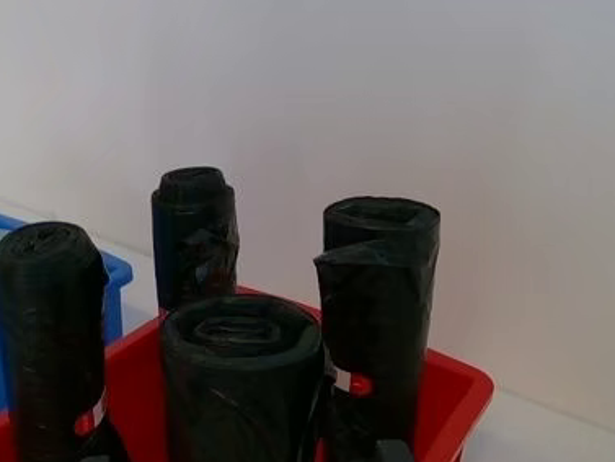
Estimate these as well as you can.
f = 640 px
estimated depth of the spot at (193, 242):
30 centimeters
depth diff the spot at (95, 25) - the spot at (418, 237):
27 centimeters
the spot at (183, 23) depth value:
47 centimeters
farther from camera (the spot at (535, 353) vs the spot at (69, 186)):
the spot at (69, 186)
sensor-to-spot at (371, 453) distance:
29 centimeters
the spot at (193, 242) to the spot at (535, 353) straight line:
24 centimeters
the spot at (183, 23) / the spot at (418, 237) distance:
30 centimeters
